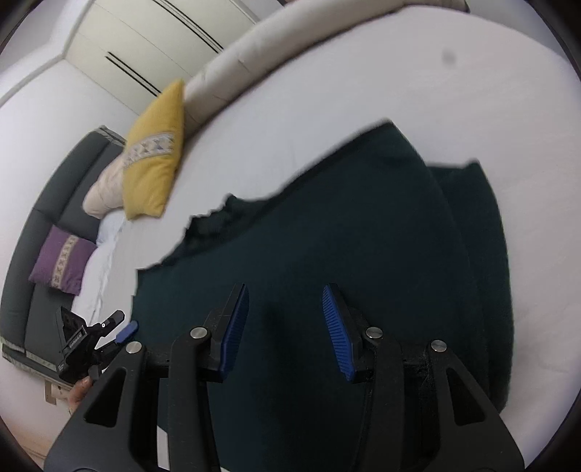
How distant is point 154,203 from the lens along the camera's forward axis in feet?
1.602

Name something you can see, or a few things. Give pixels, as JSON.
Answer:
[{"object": "purple cushion", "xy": [62, 261]}, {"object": "dark sofa", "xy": [22, 291]}]

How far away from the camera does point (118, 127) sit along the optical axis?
176.3 centimetres

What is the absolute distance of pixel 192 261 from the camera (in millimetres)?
262

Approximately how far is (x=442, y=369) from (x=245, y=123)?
46.3 cm

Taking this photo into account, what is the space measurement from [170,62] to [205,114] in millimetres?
1935

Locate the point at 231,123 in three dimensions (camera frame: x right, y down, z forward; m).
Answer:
(-0.132, -0.264, 0.458)

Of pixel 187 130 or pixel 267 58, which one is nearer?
pixel 267 58

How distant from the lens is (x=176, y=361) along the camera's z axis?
62 mm

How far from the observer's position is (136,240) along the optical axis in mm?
552

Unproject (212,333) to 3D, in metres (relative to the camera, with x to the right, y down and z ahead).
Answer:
(-0.030, 0.038, 0.081)

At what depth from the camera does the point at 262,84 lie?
18.64 inches

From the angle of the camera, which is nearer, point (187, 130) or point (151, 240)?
point (151, 240)

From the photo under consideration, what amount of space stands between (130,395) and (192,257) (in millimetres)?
233

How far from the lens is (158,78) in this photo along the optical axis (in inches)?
64.98

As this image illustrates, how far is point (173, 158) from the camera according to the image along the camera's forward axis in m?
0.533

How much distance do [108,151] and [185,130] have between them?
158.6cm

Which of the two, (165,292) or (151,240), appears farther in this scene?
(151,240)
